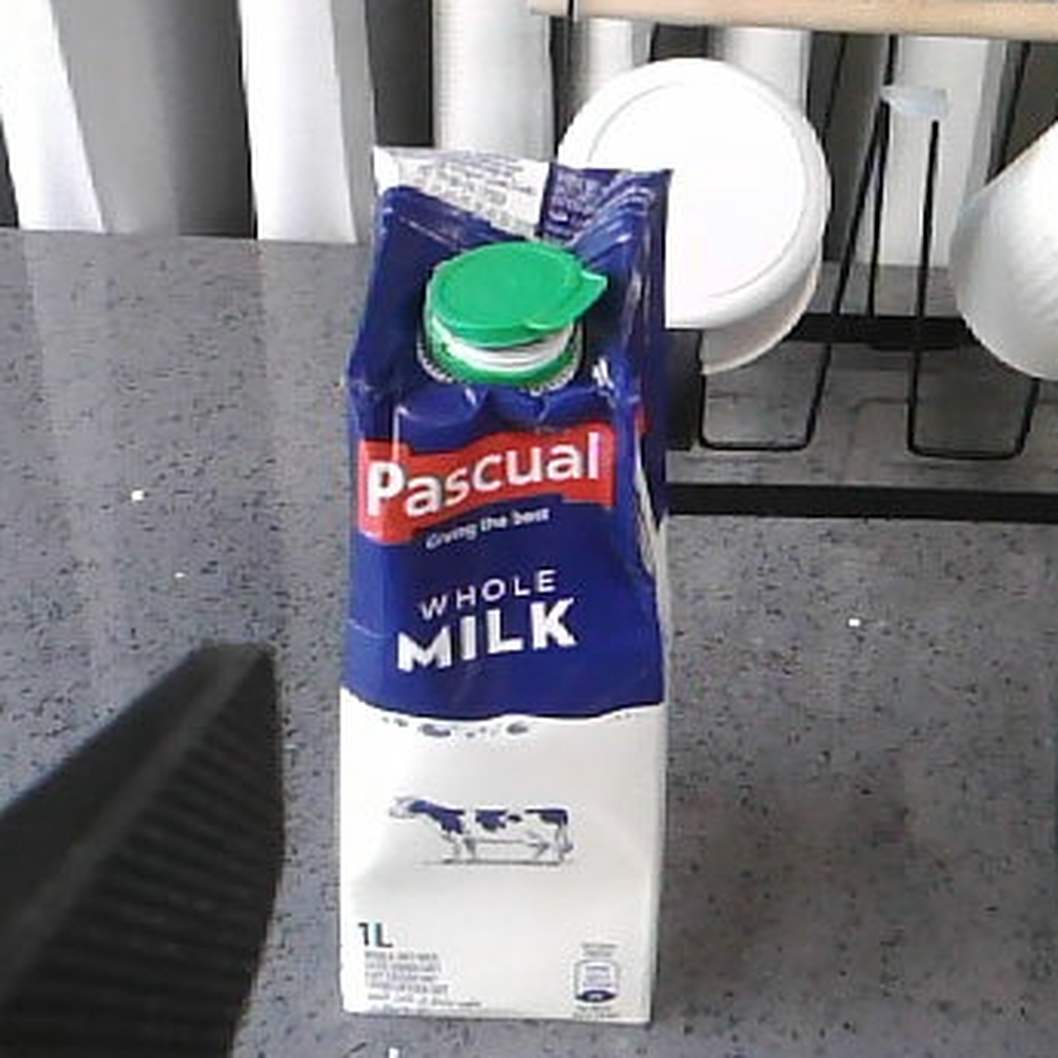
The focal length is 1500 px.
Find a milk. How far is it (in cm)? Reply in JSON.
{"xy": [510, 682], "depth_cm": 30.4}
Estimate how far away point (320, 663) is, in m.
0.468
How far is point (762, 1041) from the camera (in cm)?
36.9
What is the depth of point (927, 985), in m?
0.386
